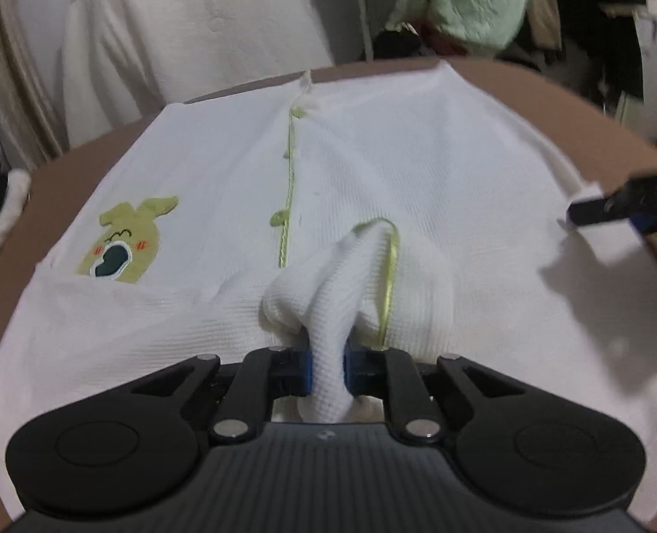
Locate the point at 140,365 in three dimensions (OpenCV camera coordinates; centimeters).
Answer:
(-11.3, 5.9, 16.7)

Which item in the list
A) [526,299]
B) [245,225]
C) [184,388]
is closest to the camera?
[184,388]

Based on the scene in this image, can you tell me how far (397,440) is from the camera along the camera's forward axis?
6.0 centimetres

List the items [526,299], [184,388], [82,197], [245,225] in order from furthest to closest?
[82,197] > [245,225] > [526,299] > [184,388]

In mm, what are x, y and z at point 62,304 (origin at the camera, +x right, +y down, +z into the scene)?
(-234, 32, 215)

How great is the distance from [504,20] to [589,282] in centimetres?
109.2

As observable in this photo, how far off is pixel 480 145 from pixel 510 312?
8.26 inches

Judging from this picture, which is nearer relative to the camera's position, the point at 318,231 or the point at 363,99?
the point at 318,231

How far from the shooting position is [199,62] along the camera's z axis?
669 millimetres

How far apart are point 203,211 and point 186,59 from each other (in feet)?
2.170

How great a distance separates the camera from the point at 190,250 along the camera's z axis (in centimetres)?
24.0

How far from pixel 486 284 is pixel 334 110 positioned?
0.301 meters

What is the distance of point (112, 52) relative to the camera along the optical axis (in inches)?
23.27

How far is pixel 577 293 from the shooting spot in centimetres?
16.8

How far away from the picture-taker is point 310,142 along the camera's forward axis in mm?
330

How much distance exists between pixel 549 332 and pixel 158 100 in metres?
0.913

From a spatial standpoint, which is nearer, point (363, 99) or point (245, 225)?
point (245, 225)

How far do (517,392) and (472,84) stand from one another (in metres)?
0.529

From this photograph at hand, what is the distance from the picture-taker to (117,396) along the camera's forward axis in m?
0.064

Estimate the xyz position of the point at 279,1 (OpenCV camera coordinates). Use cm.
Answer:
(-12.4, -69.2, 63.4)

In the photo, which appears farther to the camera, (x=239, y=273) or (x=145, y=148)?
(x=145, y=148)

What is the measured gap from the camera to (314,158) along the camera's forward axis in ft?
1.009

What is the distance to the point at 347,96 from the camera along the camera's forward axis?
0.414 metres
